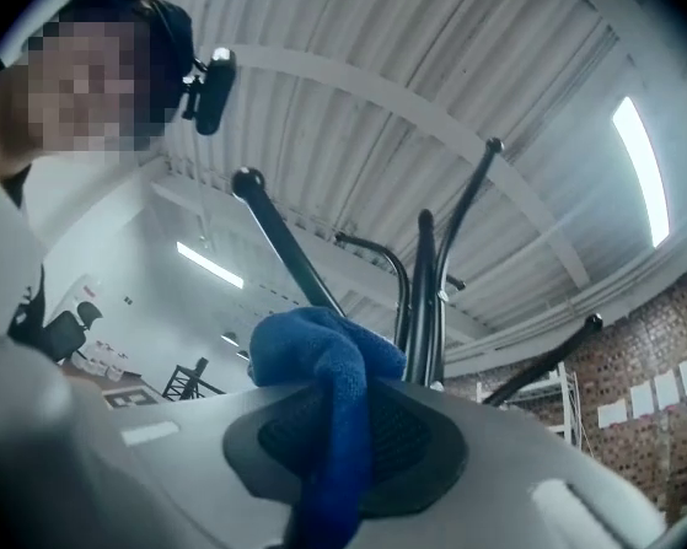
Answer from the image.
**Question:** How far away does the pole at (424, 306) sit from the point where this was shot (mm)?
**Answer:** 176 mm, roughly.

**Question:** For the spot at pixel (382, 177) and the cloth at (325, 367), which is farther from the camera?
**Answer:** the spot at pixel (382, 177)

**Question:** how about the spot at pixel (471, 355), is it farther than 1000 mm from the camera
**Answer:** yep

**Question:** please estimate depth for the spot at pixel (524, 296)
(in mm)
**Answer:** Estimated at 1737 mm.

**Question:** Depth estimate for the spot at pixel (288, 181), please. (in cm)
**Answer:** About 171.8 cm.

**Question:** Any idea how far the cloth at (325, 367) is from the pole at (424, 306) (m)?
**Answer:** 0.128 m or so.

